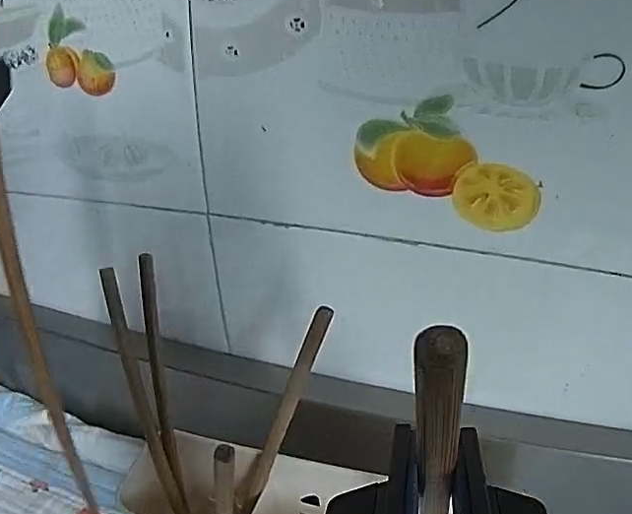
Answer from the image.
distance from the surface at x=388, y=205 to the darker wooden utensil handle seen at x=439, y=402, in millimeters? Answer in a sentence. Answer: The segment joining the surface at x=388, y=205 and the darker wooden utensil handle seen at x=439, y=402 has a length of 233 millimeters.
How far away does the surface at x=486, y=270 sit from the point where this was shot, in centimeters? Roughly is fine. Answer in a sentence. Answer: The z-distance from the camera to the surface at x=486, y=270 is 32 centimeters.
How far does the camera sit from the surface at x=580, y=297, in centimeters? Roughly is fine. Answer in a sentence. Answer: In this image, the depth of the surface at x=580, y=297 is roughly 31 centimeters.
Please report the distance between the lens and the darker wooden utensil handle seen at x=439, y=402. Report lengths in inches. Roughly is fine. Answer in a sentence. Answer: The camera is separated from the darker wooden utensil handle seen at x=439, y=402 by 4 inches.
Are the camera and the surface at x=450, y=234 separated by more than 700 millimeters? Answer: no
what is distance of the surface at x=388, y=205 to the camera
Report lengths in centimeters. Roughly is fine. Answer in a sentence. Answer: The surface at x=388, y=205 is at a depth of 33 centimeters.
